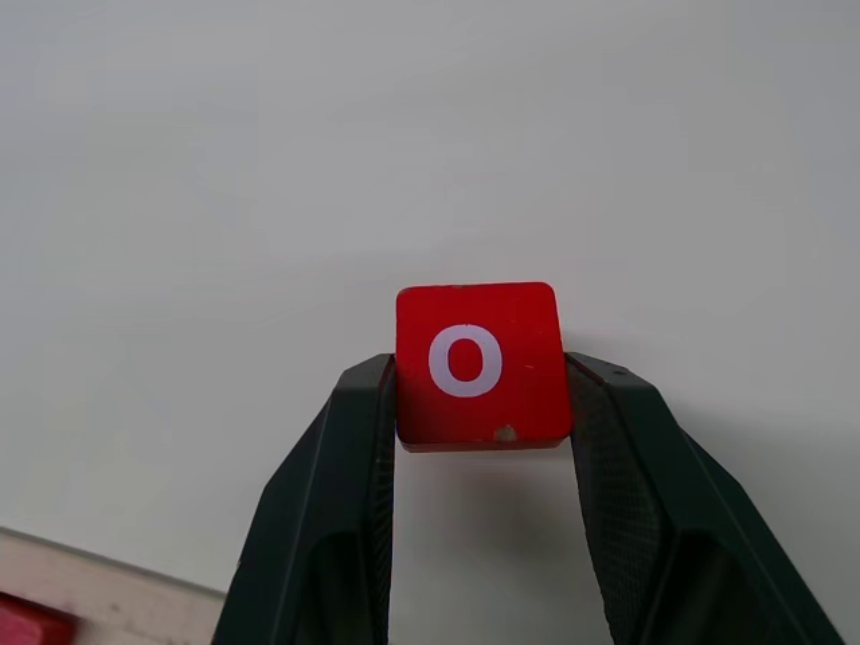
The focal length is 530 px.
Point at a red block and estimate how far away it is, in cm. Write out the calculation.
Location: (481, 372)
Edges: (396, 369), (564, 364)
Size in pixels = √((564 − 396)² + (369 − 364)²) = 168 px
Real size ≈ 3.0 cm
Distance = focal length × real size ÷ size in pixels = 530 × 3.0 ÷ 168 = 9.5 cm
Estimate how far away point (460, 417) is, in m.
0.093
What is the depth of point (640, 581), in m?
0.064
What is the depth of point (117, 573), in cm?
12.5
